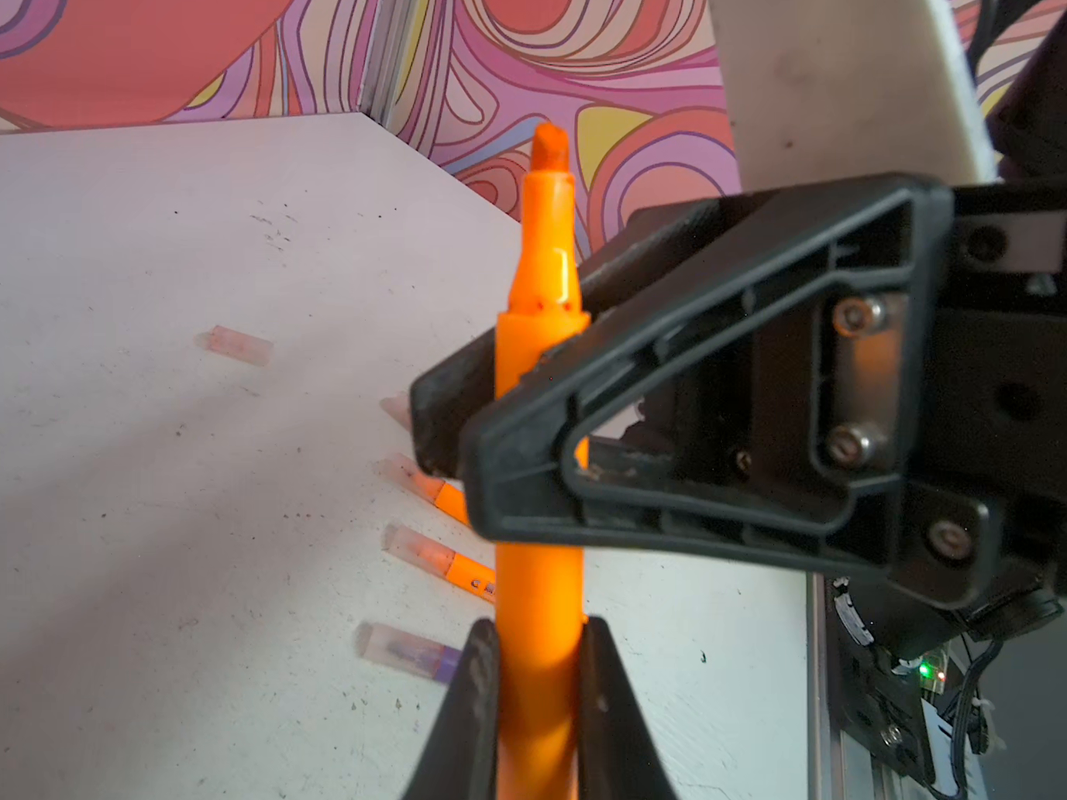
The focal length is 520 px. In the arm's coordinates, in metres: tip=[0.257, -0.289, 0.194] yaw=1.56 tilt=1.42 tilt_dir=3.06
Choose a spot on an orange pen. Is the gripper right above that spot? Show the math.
Orange pen: at (540, 573)
Spot straight below the gripper: (529, 657)
Gap right in the image: about -0.007 m (measured in the arm's xy plane; from this camera angle, the point appears right of the landing spot)
Gap up in the image: about 0.001 m
Image right, in the arm's axes = (cos(yaw), sin(yaw)) = (cos(1.56), sin(1.56)) = (0.011, 1.000)
Image up, in the arm's axes = (-sin(yaw), cos(yaw)) = (-1.000, 0.011)
Move = gap right * image right + gap up * image up = -0.007 * (0.011, 1.000) + 0.001 * (-1.000, 0.011) = (-0.001, -0.007) m
Target = tip + move = (0.257, -0.289) + (-0.001, -0.007) = (0.256, -0.296) m
Distance to move = sqrt((-0.001)^2 + (-0.007)^2) = 0.007 m
Lined up (within 0.02 m)? 0.007 < 0.02, so yes
